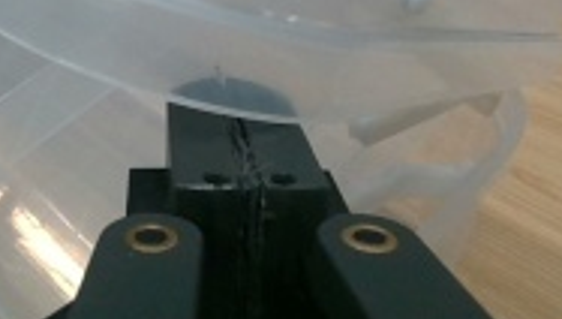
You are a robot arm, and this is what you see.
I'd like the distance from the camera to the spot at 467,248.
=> 0.301 m
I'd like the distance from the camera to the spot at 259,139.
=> 0.096 m
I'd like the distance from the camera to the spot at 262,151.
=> 0.092 m
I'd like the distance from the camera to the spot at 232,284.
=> 0.086 m
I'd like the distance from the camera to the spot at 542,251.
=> 0.301 m
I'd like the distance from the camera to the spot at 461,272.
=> 0.293 m
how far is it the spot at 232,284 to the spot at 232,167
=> 0.015 m
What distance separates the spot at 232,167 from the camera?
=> 0.088 m
